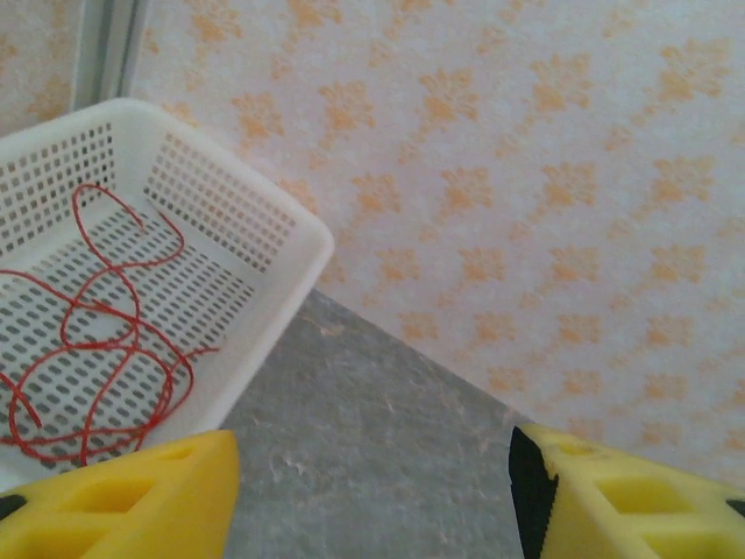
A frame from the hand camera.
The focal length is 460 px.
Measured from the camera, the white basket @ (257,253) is 52.1 cm away.
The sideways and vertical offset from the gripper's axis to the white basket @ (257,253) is 13.1 cm left and 12.7 cm down.
